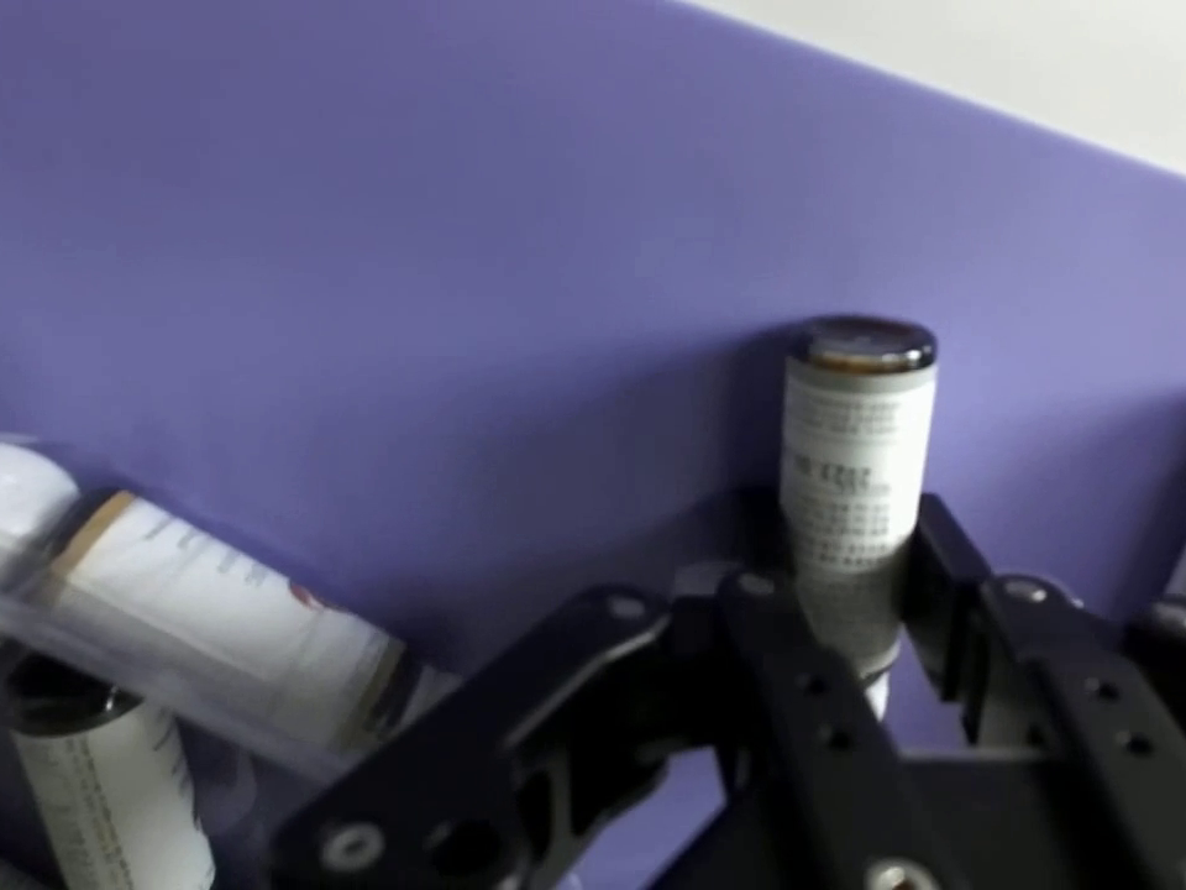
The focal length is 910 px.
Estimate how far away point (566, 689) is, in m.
0.103
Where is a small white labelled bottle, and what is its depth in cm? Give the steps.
Pixel: (855, 450)
Edge pixels: (781, 509), (915, 522)
Size in pixels = √((915 - 781)² + (522 - 509)²) = 135 px
True size ≈ 2.3 cm
Depth = focal length × true size / size in pixels = 910 × 2.3 / 135 = 15.5 cm
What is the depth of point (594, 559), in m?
0.174
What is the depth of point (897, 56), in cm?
14.4
